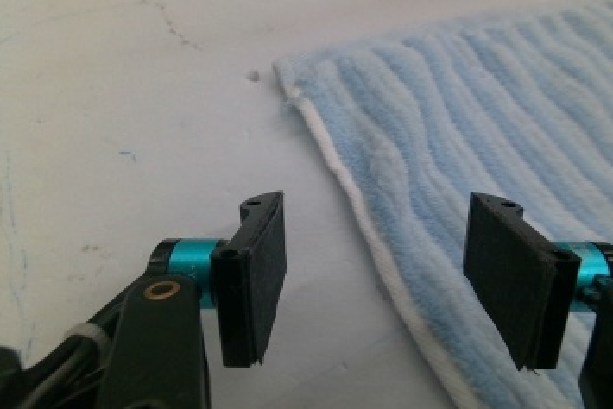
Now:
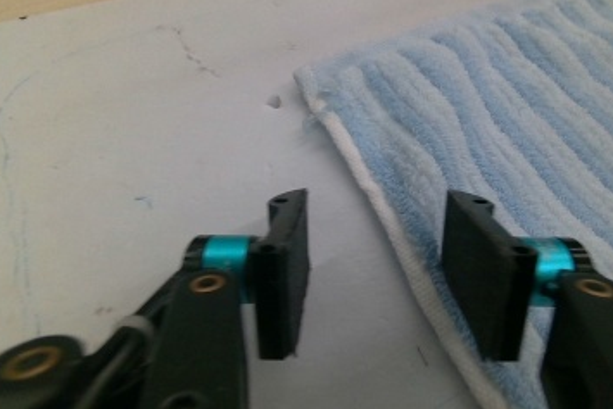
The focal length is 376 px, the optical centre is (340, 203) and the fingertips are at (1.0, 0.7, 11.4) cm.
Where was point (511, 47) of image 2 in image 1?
[473, 57]
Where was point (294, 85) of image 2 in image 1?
[272, 74]
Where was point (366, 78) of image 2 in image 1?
[340, 71]
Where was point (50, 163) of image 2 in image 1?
[34, 117]
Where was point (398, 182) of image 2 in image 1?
[364, 166]
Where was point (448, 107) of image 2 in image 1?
[411, 101]
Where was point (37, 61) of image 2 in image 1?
[17, 22]
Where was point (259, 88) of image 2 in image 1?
[239, 64]
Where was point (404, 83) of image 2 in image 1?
[375, 77]
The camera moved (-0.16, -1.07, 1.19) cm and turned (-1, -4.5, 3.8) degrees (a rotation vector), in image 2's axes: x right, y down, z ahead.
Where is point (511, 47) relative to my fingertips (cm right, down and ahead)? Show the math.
In image 1: (473, 57)
Lens distortion: small, but the shift is too small to rely on once the turn is undone
Depth by eye: about 16.9 cm
Right of the camera = (x - centre x) * depth / focal length = (511 - 340) * 16.9 / 376 = 7.7 cm
Down from the camera = (y - centre y) * depth / focal length = (47 - 203) * 16.9 / 376 = -7.0 cm
From the fingertips = (right, down, depth) - fingertips = (7.7, -7.0, 16.9) - (1.0, 0.7, 11.4) = (6.7, -7.7, 5.5) cm
Would the fingertips close on that exact spot? no
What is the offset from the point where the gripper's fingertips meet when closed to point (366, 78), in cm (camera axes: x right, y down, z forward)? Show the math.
In image 1: (340, 71)
Lens distortion: small
Without the rotation = (340, 71) rotated by (1, 4.5, -3.8) degrees = (361, 63)
Disparity in y = 63 - 78 = -15 px
Pixels from centre = 63 - 203 = -140 px
Depth = (focal length * move down - pixels from centre * move ahead) / disparity = (376 * (-1.07) - (-140) * 1.19) / (-15) = (-402.32 - (-166.6)) / (-15) = -235.72 / (-15) = 15.7 cm
Right of the camera = (x - centre x) * depth / focal length = (366 - 340) * 15.7 / 376 = 1.1 cm
Down from the camera = (y - centre y) * depth / focal length = (78 - 203) * 15.7 / 376 = -5.2 cm
From the fingertips = (right, down, depth) - fingertips = (1.1, -5.2, 15.7) - (1.0, 0.7, 11.4) = (0.1, -5.9, 4.3) cm
Would the fingertips close on that exact spot? no
